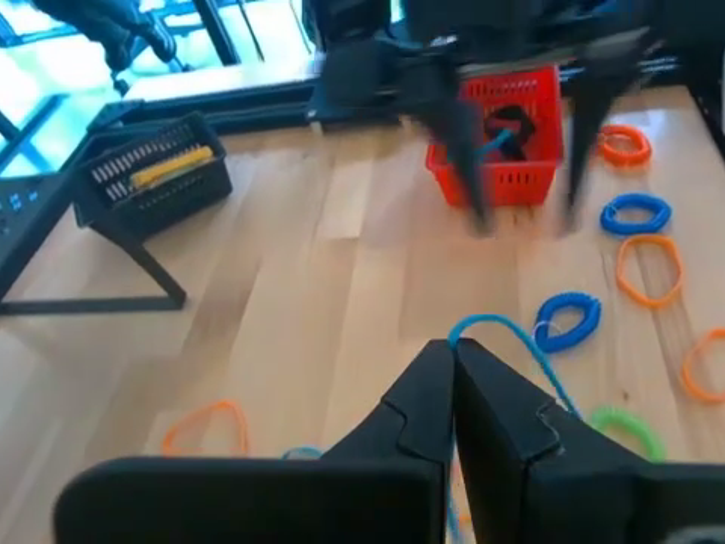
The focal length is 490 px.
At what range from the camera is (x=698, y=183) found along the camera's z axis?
400 mm

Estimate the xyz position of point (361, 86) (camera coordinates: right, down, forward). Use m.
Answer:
(0.000, -0.089, 0.235)

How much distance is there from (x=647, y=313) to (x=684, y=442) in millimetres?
94

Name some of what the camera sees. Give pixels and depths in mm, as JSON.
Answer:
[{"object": "red basket", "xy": [508, 139], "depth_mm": 469}]

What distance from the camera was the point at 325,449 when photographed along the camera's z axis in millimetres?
339

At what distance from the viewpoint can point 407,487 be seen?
1.36 inches

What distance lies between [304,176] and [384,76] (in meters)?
0.317

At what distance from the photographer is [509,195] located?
1.391ft

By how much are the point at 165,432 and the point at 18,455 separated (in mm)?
123

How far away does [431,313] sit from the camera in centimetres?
38.7

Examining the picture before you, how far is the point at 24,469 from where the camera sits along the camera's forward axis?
1.286 ft

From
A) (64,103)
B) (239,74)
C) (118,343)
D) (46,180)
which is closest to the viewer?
(46,180)

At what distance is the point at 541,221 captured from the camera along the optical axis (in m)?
0.417

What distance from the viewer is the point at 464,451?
0.088m

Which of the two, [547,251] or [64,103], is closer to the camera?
[547,251]

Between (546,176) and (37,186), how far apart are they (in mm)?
374

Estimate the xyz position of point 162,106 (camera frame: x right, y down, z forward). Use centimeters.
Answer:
(-26.8, -22.3, 68.4)

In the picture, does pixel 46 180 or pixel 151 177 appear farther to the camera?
pixel 151 177
